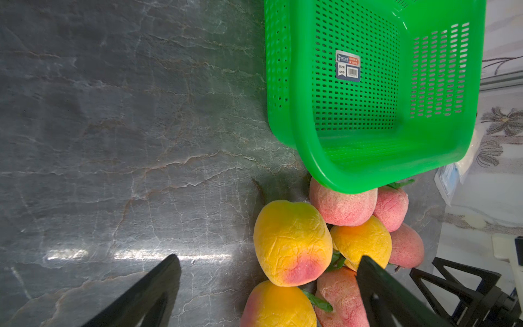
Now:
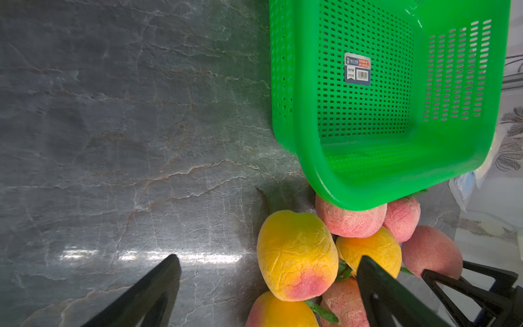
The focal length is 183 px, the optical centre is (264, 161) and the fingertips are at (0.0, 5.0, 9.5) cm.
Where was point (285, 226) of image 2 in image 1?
[281, 213]
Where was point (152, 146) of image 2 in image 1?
[150, 134]
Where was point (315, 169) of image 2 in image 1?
[310, 151]
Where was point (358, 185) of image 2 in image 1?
[351, 171]
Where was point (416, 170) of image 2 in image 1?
[403, 160]
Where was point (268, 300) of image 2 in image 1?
[265, 288]
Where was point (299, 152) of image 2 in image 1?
[295, 136]
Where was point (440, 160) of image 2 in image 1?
[426, 152]
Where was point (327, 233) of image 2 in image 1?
[322, 220]
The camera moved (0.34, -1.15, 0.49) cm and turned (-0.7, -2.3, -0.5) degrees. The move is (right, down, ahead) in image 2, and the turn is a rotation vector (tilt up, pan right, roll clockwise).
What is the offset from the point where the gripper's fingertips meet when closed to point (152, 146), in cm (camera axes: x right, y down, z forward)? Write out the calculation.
Same point in image 1: (150, 134)
Lens distortion: small, but non-square pixels can throw off triangulation
Depth ≈ 14.9 cm
Right of the camera = (x - centre x) * depth / focal length = (152 - 264) * 14.9 / 183 = -9.1 cm
Down from the camera = (y - centre y) * depth / focal length = (146 - 161) * 14.9 / 183 = -1.2 cm
Offset = (right, down, depth) - fingertips = (-9.1, -1.2, 14.9) - (0.0, 5.0, 9.5) = (-9.1, -6.2, 5.4) cm
Between the fingers? no
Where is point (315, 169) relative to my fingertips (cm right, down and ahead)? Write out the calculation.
Same point in image 1: (310, 151)
Lens distortion: small
Without the rotation = (310, 151) rotated by (0.7, 2.3, 0.5) degrees = (318, 149)
Parallax in y = 149 - 169 = -20 px
Pixels from centre = 149 - 161 = -12 px
Depth = (focal length * move down - pixels from centre * move ahead) / parallax = (183 * (-1.15) - (-12) * 0.49) / (-20) = (-210.45 - (-5.88)) / (-20) = -204.57 / (-20) = 10.2 cm
Right of the camera = (x - centre x) * depth / focal length = (315 - 264) * 10.2 / 183 = 2.8 cm
Down from the camera = (y - centre y) * depth / focal length = (169 - 161) * 10.2 / 183 = 0.4 cm
Offset = (right, down, depth) - fingertips = (2.8, 0.4, 10.2) - (0.0, 5.0, 9.5) = (2.8, -4.6, 0.7) cm
Between the fingers? no
